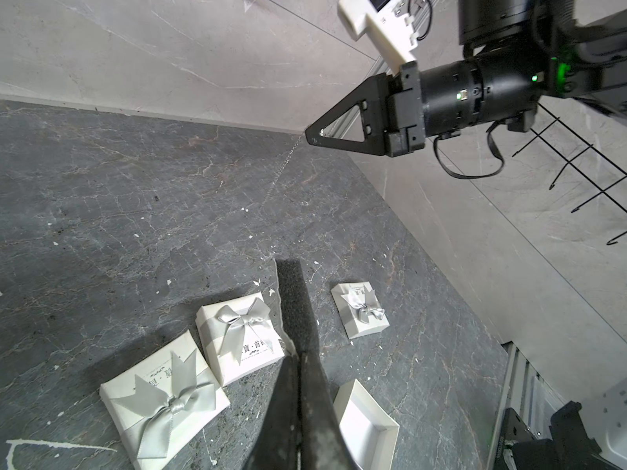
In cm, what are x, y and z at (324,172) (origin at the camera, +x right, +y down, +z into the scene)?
(2.6, -15.1, 67.2)

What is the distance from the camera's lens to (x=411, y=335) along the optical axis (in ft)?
1.618

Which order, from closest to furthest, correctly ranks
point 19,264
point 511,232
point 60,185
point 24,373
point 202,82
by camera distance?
point 24,373, point 19,264, point 60,185, point 202,82, point 511,232

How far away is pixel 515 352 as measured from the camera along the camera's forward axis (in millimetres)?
669

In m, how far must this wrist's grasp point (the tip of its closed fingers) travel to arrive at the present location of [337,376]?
0.297

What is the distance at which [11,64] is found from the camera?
1.021ft

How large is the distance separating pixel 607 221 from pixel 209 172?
775 mm

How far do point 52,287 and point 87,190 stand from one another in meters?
0.123

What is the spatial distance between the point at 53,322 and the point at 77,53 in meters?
0.348

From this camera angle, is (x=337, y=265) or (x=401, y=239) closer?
(x=337, y=265)

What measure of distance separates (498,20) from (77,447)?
449 mm

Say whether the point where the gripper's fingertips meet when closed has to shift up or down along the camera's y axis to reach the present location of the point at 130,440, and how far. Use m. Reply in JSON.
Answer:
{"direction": "down", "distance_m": 0.092}

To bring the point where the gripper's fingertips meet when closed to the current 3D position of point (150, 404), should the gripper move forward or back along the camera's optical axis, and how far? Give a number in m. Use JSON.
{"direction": "forward", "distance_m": 0.109}

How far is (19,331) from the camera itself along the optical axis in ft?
0.697

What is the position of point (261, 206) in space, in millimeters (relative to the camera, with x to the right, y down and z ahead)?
(-94, -49, 468)

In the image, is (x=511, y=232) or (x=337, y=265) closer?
(x=337, y=265)

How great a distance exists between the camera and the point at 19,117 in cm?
30.8

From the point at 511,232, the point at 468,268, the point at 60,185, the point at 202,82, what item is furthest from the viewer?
the point at 468,268

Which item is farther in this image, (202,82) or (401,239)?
(401,239)

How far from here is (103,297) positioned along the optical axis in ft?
0.850

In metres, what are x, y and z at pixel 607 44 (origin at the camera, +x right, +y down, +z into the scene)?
(0.197, -0.120, 0.181)

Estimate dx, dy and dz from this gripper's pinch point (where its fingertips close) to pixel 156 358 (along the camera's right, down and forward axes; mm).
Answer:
(-132, 54, 129)

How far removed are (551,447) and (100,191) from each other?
2.269 feet

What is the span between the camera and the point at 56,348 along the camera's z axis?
220 millimetres

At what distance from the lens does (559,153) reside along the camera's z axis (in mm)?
573

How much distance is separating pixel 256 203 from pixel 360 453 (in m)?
0.362

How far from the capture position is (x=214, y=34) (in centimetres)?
43.5
